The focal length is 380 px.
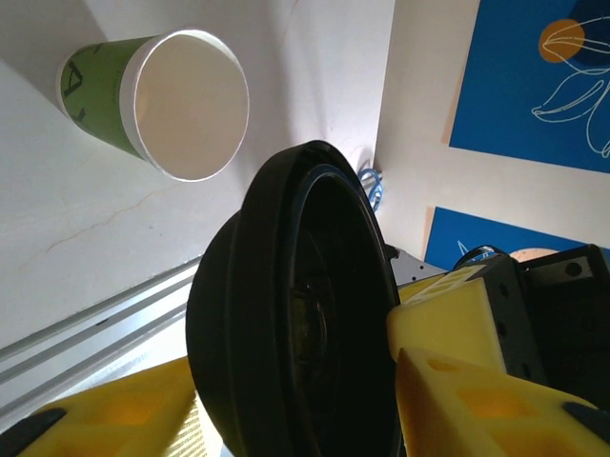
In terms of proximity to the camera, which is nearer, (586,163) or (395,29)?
(586,163)

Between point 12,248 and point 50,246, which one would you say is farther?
point 50,246

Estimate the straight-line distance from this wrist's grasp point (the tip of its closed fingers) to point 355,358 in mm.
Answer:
35

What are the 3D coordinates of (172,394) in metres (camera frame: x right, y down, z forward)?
(-0.025, 0.031, 0.069)

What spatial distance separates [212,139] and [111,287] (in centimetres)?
17.8

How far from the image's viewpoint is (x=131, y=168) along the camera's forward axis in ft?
1.036

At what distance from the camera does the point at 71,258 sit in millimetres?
294

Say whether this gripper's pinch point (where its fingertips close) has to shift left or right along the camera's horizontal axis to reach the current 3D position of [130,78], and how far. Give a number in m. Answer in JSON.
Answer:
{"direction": "left", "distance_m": 0.091}

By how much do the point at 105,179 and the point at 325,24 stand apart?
0.352 meters

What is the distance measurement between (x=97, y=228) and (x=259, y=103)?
222 mm

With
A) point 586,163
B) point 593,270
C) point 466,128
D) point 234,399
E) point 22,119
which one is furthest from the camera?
point 466,128

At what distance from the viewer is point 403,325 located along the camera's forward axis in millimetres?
120

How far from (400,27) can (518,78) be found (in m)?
0.230

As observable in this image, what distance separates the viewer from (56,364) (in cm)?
30.9

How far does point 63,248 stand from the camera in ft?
0.939

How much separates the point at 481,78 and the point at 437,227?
295mm

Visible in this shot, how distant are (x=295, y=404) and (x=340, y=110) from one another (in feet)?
1.859

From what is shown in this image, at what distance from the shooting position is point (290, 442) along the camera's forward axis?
0.061m

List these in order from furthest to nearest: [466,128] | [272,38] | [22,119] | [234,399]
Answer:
[466,128], [272,38], [22,119], [234,399]

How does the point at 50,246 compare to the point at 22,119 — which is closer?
the point at 22,119

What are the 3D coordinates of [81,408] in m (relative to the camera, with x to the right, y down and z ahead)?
(-0.039, 0.031, 0.064)

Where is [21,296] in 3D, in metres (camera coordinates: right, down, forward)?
(-0.208, 0.050, 0.271)

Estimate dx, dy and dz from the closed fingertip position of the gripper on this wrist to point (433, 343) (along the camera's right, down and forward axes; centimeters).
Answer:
(3.9, 0.2, 2.4)

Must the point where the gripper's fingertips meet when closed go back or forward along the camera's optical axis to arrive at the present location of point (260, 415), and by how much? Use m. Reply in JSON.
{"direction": "back", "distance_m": 0.030}

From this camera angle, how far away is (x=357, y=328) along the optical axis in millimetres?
127

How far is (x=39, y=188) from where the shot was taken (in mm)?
261

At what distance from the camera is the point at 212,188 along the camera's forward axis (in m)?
0.402
